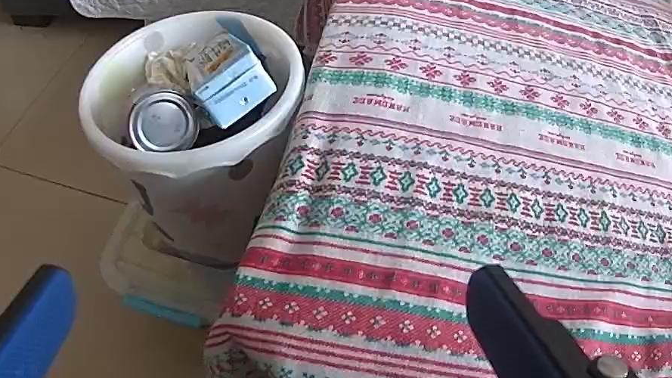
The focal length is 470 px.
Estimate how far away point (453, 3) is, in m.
0.415
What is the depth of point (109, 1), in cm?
84.0
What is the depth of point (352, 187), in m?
0.276
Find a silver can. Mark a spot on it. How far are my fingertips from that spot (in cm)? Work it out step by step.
Where the fingertips would meet: pixel (269, 261), depth ≈ 13.1 cm
Silver can: pixel (160, 116), depth ≈ 32.8 cm
Ahead = object depth - fingertip depth = 32.8 - 13.1 = 19.7 cm
Right of the fingertips ≈ -7.8 cm
Down from the fingertips ≈ -5.2 cm
Distance = √(ahead² + right² + down²) = √(19.7² + (-7.8)² + (-5.2)²) = 21.8 cm
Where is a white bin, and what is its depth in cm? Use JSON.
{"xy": [206, 194], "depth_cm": 35.0}
